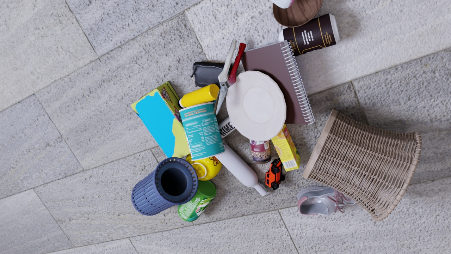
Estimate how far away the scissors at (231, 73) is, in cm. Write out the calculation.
Edge pixels: (243, 42), (215, 114)
Actual span across the line of sight ≈ 20.0 cm
Apparent span = √((243 - 215)² + (114 - 42)²) = 77 px
Focal length ≈ 320 px
Distance = focal length · actual span / apparent span = 320 · 20.0 / 77 = 83.1 cm
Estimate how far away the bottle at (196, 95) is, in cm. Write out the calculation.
Edge pixels: (179, 103), (219, 90)
Actual span across the line of sight ≈ 12.0 cm
Apparent span = √((219 - 179)² + (103 - 90)²) = 42 px
Distance = focal length · actual span / apparent span = 320 · 12.0 / 42 = 91.4 cm
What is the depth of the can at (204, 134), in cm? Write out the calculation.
Edge pixels: (195, 105), (208, 157)
Actual span across the line of sight ≈ 15.2 cm
Apparent span = √((208 - 195)² + (157 - 105)²) = 54 px
Distance = focal length · actual span / apparent span = 320 · 15.2 / 54 = 90.1 cm
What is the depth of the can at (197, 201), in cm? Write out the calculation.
Edge pixels: (212, 182), (182, 219)
Actual span across the line of sight ≈ 15.7 cm
Apparent span = √((212 - 182)² + (219 - 182)²) = 48 px
Distance = focal length · actual span / apparent span = 320 · 15.7 / 48 = 104.7 cm
